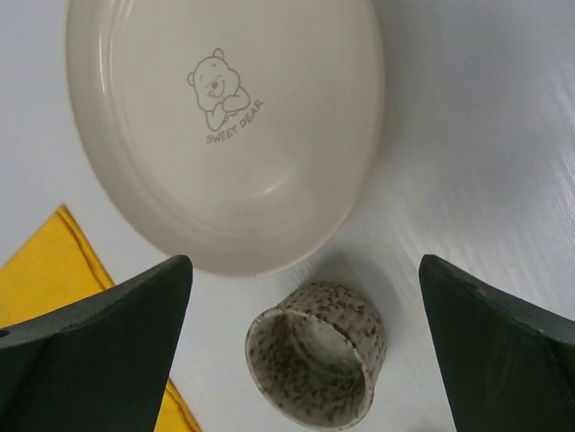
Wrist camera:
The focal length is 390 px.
### To back off from the white plate at x=226, y=88, should the gripper slide right or left?
right

### To drag the white plate at x=226, y=88 across to the small speckled cup, does it go up or down in the image?
down

### Would the gripper fingertips overshoot the white plate at x=226, y=88 given a forward move of 0.04 meters?
no

### On the image's horizontal axis, does the small speckled cup fall left or right of the white plate at x=226, y=88?
right

